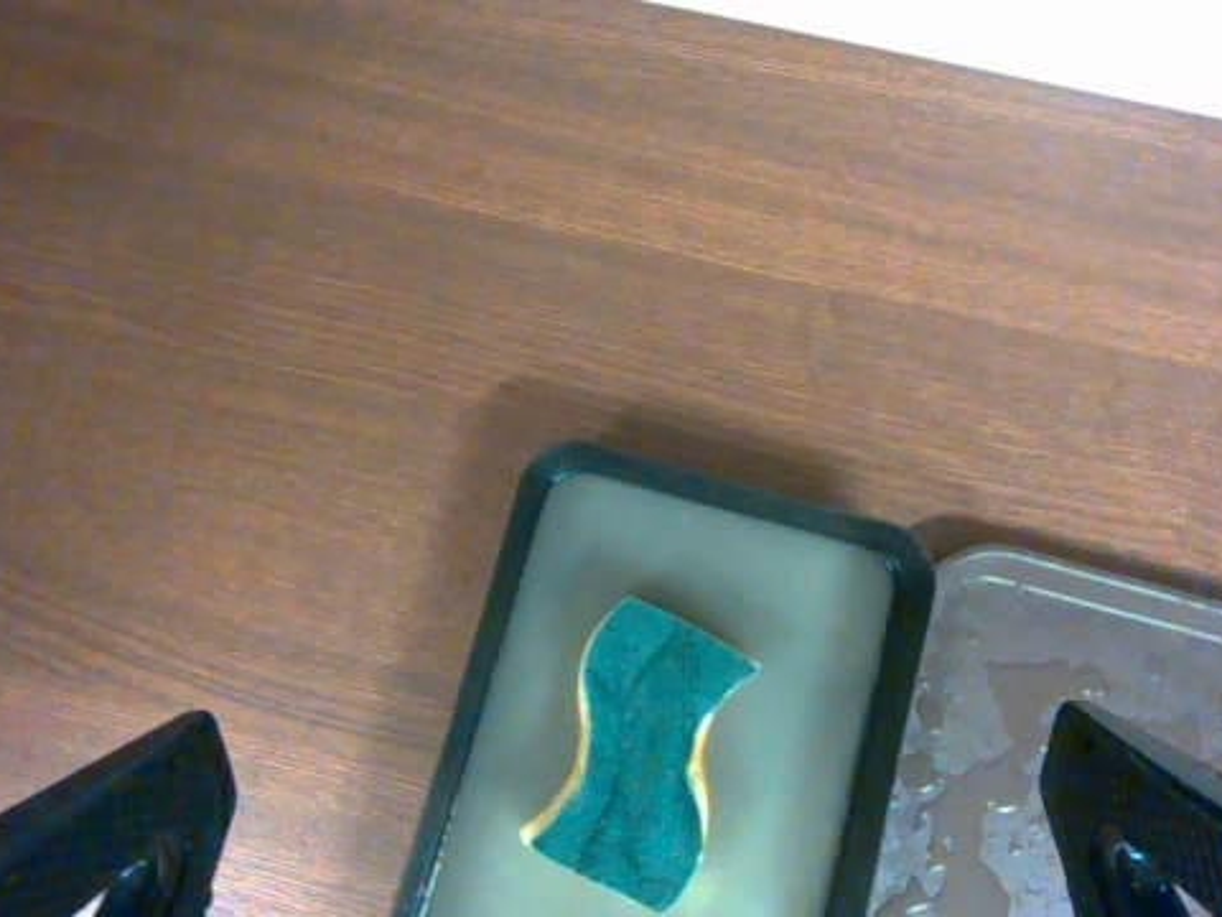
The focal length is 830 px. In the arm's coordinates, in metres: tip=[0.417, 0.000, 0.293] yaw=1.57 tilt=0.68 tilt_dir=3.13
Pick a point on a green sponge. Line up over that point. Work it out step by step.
Green sponge: at (622, 826)
Spot straight below the gripper: (634, 678)
Error right in the picture ≈ -0.004 m
Error up in the picture ≈ -0.061 m
Picture right, in the arm's axes = (cos(yaw), sin(yaw)) = (cos(1.57), sin(1.57)) = (0.001, 1.000)
Picture up, in the arm's axes = (-sin(yaw), cos(yaw)) = (-1.000, 0.001)
Move = error right × picture right + error up × picture up = -0.004 × (0.001, 1.000) + (-0.061) × (-1.000, 0.001) = (0.061, -0.004) m
Goal = tip + move = (0.417, 0.000) + (0.061, -0.004) = (0.478, -0.004) m
Length of the move = √(0.061² + (-0.004)²) = 0.061 m
Lined up already (within 0.02 m)? 0.061 ≥ 0.02, so no
